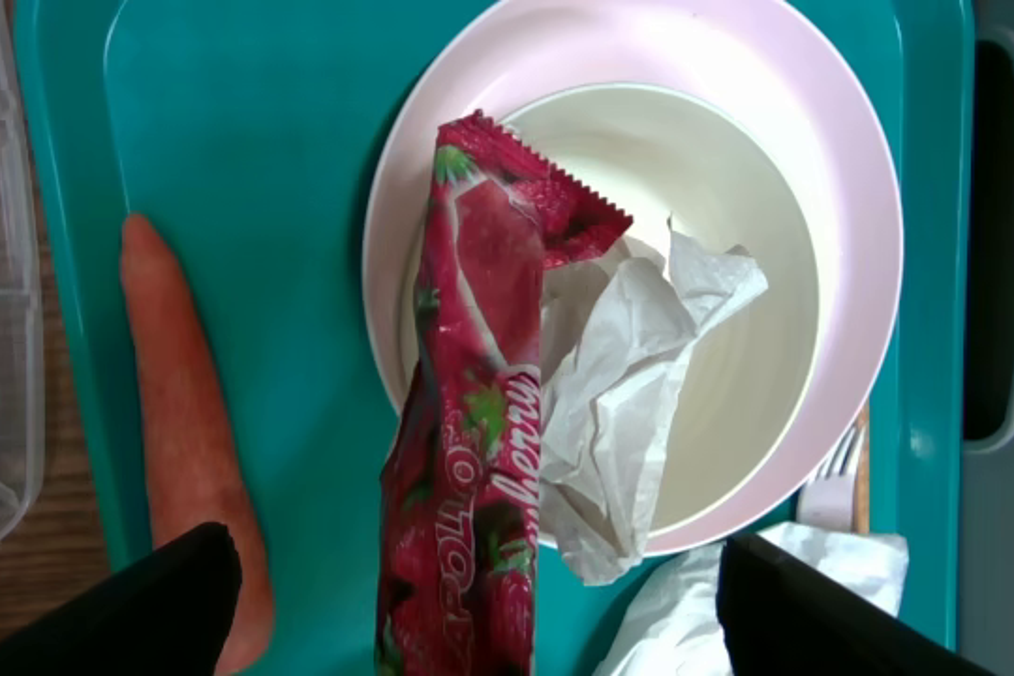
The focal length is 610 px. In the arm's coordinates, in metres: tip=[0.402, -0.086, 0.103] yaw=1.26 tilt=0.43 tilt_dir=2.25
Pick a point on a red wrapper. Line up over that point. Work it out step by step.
Red wrapper: pixel (519, 222)
Spot straight below the gripper: (474, 555)
Offset right in the picture ≈ 0.017 m
Offset up in the picture ≈ 0.055 m
Picture right, in the arm's axes = (cos(yaw), sin(yaw)) = (cos(1.26), sin(1.26)) = (0.306, 0.952)
Picture up, in the arm's axes = (-sin(yaw), cos(yaw)) = (-0.952, 0.306)
Move = offset right × picture right + offset up × picture up = 0.017 × (0.306, 0.952) + 0.055 × (-0.952, 0.306) = (-0.047, 0.033) m
Goal = tip + move = (0.402, -0.086) + (-0.047, 0.033) = (0.355, -0.053) m
Length of the move = √((-0.047)² + 0.033²) = 0.057 m
Already lined up (within 0.02 m)? 0.057 ≥ 0.02, so no
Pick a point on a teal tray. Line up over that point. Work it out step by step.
Teal tray: pixel (230, 149)
Spot straight below the gripper: (474, 555)
Offset right in the picture ≈ -0.048 m
Offset up in the picture ≈ 0.079 m
Picture right, in the arm's axes = (cos(yaw), sin(yaw)) = (cos(1.26), sin(1.26)) = (0.306, 0.952)
Picture up, in the arm's axes = (-sin(yaw), cos(yaw)) = (-0.952, 0.306)
Move = offset right × picture right + offset up × picture up = -0.048 × (0.306, 0.952) + 0.079 × (-0.952, 0.306) = (-0.090, -0.022) m
Goal = tip + move = (0.402, -0.086) + (-0.090, -0.022) = (0.312, -0.108) m
Length of the move = √((-0.090)² + (-0.022)²) = 0.093 m
Already lined up (within 0.02 m)? 0.093 ≥ 0.02, so no
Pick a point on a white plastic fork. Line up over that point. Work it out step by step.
White plastic fork: pixel (827, 496)
Spot straight below the gripper: (474, 555)
Offset right in the picture ≈ 0.166 m
Offset up in the picture ≈ -0.040 m, after correcting for the viewing angle (in raw pixels, the point is above the landing spot)
Picture right, in the arm's axes = (cos(yaw), sin(yaw)) = (cos(1.26), sin(1.26)) = (0.306, 0.952)
Picture up, in the arm's axes = (-sin(yaw), cos(yaw)) = (-0.952, 0.306)
Move = offset right × picture right + offset up × picture up = 0.166 × (0.306, 0.952) + (-0.040) × (-0.952, 0.306) = (0.089, 0.146) m
Goal = tip + move = (0.402, -0.086) + (0.089, 0.146) = (0.491, 0.060) m
Length of the move = √(0.089² + 0.146²) = 0.171 m
Already lined up (within 0.02 m)? 0.171 ≥ 0.02, so no
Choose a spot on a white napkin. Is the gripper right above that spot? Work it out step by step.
White napkin: pixel (626, 320)
Spot straight below the gripper: (474, 555)
Offset right in the picture ≈ 0.040 m
Offset up in the picture ≈ 0.035 m
Picture right, in the arm's axes = (cos(yaw), sin(yaw)) = (cos(1.26), sin(1.26)) = (0.306, 0.952)
Picture up, in the arm's axes = (-sin(yaw), cos(yaw)) = (-0.952, 0.306)
Move = offset right × picture right + offset up × picture up = 0.040 × (0.306, 0.952) + 0.035 × (-0.952, 0.306) = (-0.021, 0.049) m
Goal = tip + move = (0.402, -0.086) + (-0.021, 0.049) = (0.381, -0.037) m
Length of the move = √((-0.021)² + 0.049²) = 0.053 m
Lined up (within 0.02 m)? 0.053 ≥ 0.02, so no
